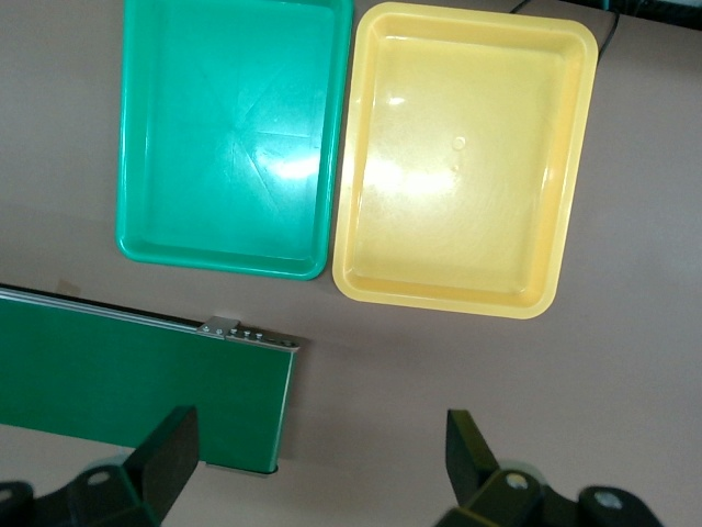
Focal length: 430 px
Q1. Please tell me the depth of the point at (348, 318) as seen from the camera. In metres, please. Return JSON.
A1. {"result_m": 0.532}

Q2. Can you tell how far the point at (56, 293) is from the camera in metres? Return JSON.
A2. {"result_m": 0.535}

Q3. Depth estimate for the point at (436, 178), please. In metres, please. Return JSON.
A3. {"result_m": 0.506}

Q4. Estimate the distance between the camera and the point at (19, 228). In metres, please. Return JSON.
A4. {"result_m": 0.525}

